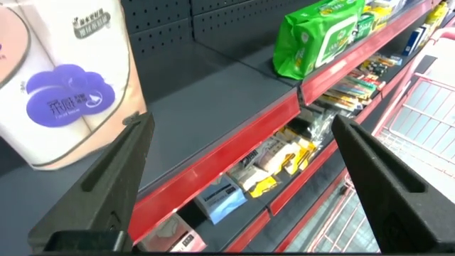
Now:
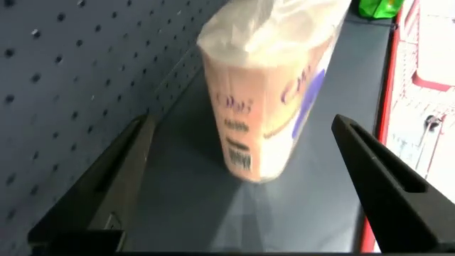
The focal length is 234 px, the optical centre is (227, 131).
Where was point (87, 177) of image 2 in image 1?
on the gripper
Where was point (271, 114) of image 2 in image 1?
out of view
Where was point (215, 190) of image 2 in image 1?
[12, 156]
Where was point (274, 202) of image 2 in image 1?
[35, 181]
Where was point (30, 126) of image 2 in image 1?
out of view
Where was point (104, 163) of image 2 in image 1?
on the gripper
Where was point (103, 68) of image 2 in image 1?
out of view
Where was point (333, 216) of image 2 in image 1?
hidden
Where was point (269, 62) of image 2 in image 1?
out of view
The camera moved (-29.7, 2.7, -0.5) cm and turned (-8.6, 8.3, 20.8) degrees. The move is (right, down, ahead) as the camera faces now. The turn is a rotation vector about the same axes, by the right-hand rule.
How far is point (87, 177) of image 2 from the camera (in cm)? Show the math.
In image 1: it moves with the camera, so can't triangulate
Estimated depth ≈ 8.2 cm
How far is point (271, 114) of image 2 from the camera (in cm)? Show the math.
In image 1: out of view, so can't triangulate
Estimated depth ≈ 16.4 cm
